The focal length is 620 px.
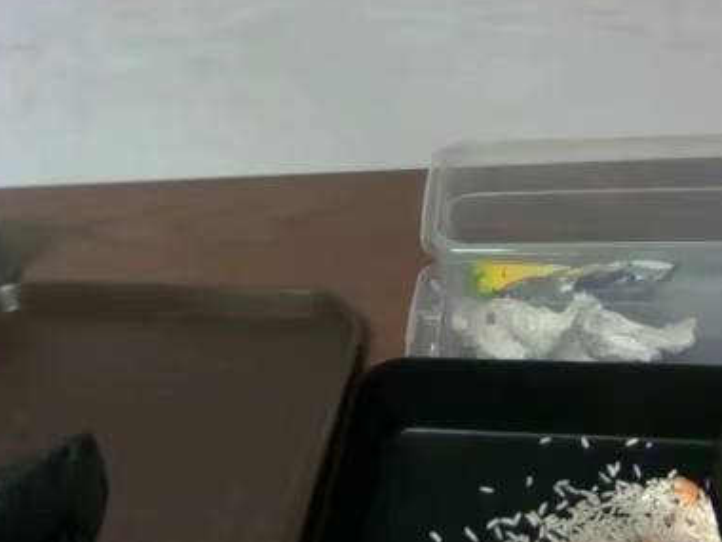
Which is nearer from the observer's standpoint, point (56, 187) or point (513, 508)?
point (513, 508)

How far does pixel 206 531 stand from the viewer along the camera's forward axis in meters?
0.285

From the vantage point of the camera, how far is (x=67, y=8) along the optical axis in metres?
0.574

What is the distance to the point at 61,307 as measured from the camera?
17.99 inches

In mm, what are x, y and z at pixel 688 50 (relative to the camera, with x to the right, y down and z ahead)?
(293, -197, 528)

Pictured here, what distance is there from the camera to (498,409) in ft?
1.009

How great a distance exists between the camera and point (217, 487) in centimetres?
30.5

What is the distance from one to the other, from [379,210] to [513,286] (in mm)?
217

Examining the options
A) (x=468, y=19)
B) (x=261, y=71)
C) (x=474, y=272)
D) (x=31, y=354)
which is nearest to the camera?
(x=474, y=272)

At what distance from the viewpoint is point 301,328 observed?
16.05 inches

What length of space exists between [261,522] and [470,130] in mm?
421

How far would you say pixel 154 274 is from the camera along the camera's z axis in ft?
1.610

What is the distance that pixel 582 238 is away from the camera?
1.293 feet

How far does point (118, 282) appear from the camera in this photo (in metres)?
0.451

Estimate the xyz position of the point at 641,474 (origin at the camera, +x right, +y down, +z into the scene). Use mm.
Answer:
(131, 95, 282)

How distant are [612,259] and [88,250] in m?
0.421

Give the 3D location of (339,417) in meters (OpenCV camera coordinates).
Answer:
(-0.011, 0.077, 0.329)

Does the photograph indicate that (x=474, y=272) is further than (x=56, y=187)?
No

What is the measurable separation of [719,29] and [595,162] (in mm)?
270

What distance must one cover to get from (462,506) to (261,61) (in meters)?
0.448

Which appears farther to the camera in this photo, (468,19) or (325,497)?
(468,19)

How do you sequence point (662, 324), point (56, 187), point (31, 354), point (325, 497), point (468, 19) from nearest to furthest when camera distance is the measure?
1. point (325, 497)
2. point (662, 324)
3. point (31, 354)
4. point (468, 19)
5. point (56, 187)

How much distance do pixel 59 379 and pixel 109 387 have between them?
0.116 ft
